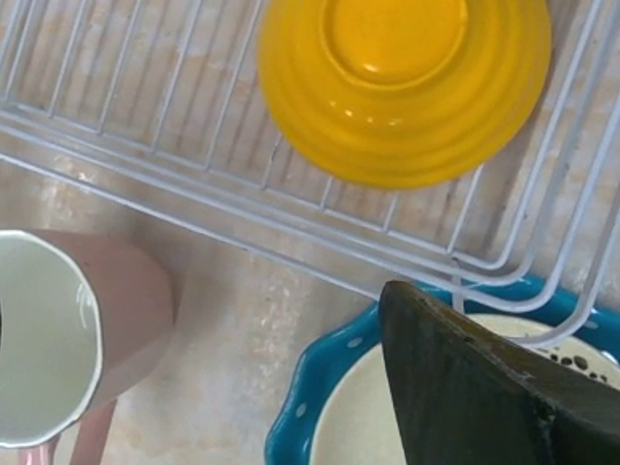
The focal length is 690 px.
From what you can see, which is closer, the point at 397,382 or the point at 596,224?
the point at 397,382

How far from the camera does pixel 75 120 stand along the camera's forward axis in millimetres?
365

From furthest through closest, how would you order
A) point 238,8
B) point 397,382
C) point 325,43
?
point 238,8
point 325,43
point 397,382

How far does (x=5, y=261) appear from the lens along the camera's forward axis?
273 mm

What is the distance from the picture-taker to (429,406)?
12.2 centimetres

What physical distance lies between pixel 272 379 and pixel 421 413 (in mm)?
234

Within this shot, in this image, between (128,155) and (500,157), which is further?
(128,155)

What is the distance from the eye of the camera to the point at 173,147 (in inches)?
14.15

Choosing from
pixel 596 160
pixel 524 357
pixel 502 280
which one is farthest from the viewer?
pixel 596 160

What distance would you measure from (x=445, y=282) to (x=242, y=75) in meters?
0.14

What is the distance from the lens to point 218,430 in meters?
0.36

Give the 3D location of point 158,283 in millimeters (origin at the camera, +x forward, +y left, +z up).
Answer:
(334, 75, -25)

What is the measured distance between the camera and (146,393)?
0.36 meters

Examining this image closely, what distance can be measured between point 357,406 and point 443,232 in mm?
91

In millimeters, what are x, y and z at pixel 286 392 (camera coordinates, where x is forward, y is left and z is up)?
(327, 12, -74)

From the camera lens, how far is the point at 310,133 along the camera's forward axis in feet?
0.99

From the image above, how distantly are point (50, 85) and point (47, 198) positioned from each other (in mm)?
64

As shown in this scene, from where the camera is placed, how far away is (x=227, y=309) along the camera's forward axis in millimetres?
356

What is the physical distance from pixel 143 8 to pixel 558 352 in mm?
263

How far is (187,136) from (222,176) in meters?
0.03

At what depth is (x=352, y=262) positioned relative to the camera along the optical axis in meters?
0.35

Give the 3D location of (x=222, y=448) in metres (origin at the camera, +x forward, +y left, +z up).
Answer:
(0.357, 0.046, -0.110)
